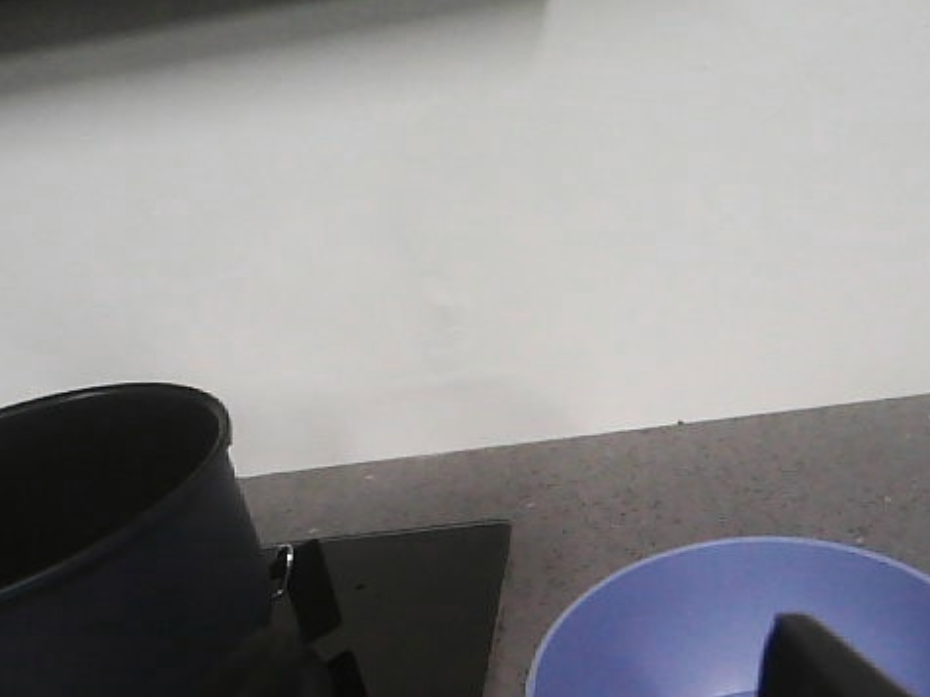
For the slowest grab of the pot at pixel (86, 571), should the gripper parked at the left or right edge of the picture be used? Right.
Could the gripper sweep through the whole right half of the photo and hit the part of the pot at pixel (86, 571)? No.
